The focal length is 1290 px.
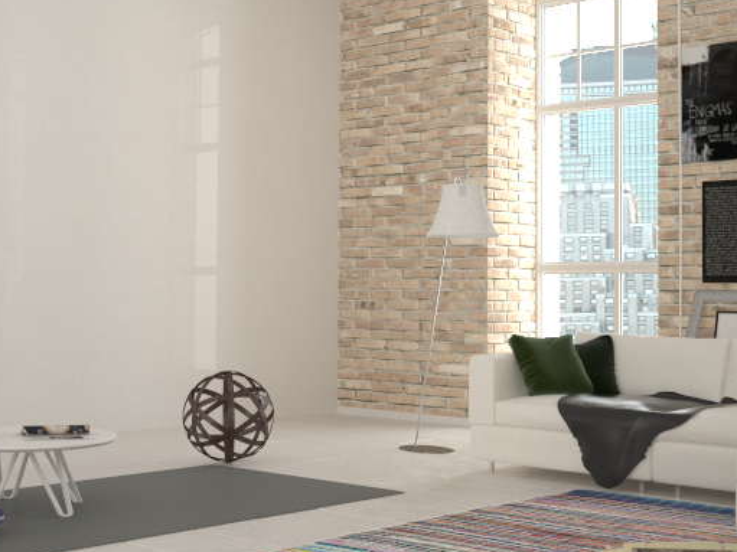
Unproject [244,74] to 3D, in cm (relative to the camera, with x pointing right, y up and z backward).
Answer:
(-99, 161, -1015)

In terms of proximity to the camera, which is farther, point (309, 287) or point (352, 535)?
point (309, 287)

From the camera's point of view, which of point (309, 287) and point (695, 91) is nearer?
point (695, 91)

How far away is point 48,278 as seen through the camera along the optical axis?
8756 millimetres

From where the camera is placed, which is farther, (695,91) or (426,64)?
(426,64)

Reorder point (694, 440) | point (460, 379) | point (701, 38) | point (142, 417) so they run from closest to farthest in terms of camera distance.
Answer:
point (694, 440) → point (701, 38) → point (142, 417) → point (460, 379)

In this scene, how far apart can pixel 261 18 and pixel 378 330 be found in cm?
273

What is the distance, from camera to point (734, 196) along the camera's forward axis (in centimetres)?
861

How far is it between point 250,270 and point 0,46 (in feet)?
9.02

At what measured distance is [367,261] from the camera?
1076cm

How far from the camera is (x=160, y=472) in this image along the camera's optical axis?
7.16 metres

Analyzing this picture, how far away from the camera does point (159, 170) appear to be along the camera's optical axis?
9496 millimetres

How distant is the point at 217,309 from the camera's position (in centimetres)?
993

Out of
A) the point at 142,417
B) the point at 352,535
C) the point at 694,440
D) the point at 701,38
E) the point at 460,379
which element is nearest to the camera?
the point at 352,535

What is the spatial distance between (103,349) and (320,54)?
330cm

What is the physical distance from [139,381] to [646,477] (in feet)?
13.4

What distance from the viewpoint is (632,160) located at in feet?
32.5

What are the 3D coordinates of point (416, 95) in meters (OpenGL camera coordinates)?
(0.38, 1.46, -10.43)

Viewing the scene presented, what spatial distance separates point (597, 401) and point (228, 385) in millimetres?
2101

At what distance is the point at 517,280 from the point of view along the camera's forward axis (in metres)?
10.3

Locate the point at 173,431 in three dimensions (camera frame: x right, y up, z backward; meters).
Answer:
(-1.42, -1.13, -9.29)

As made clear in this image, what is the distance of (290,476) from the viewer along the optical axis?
709 centimetres

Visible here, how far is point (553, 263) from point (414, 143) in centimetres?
146
